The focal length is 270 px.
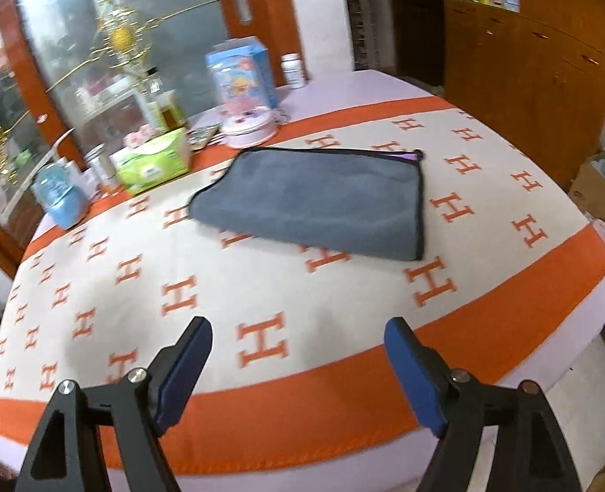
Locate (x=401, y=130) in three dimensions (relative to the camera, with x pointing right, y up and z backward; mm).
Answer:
(182, 210, -441)

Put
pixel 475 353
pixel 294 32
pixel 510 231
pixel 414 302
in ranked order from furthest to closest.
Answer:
1. pixel 294 32
2. pixel 510 231
3. pixel 414 302
4. pixel 475 353

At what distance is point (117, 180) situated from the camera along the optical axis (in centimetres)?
47.1

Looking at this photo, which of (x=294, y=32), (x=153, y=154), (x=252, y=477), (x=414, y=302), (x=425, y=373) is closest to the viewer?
(x=425, y=373)

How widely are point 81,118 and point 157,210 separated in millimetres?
626

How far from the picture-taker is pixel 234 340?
24.6 centimetres

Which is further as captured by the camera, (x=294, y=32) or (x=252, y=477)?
(x=294, y=32)

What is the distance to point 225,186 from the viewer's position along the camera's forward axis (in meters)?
0.374

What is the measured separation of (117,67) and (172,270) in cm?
70.1

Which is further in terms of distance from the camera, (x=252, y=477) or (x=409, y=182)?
(x=409, y=182)

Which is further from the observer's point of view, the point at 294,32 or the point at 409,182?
the point at 294,32

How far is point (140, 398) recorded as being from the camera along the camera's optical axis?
61 mm

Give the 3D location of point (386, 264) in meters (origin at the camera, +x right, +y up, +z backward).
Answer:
(0.087, -0.019, -0.272)

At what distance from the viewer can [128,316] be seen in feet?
0.915

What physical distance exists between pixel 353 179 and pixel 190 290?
0.250m

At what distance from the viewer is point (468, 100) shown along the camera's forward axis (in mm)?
1585

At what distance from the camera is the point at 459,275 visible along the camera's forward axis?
0.811 ft

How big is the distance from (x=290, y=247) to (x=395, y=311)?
0.136 m

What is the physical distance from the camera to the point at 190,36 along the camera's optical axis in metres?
0.559

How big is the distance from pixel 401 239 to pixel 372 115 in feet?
1.154

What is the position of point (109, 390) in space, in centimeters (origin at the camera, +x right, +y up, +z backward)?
(-6.0, -4.5, -6.0)

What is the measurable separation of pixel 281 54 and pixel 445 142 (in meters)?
0.549

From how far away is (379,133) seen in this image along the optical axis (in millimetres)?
442
